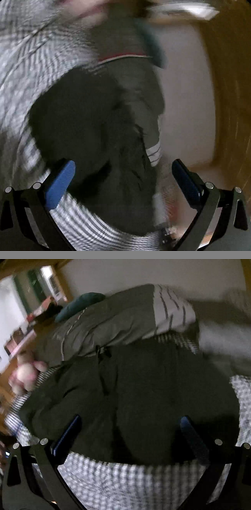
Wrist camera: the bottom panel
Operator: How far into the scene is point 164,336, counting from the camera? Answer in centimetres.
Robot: 45.8 cm
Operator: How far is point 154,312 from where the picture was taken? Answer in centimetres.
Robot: 46.3 cm
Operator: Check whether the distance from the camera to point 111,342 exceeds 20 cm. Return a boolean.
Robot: true
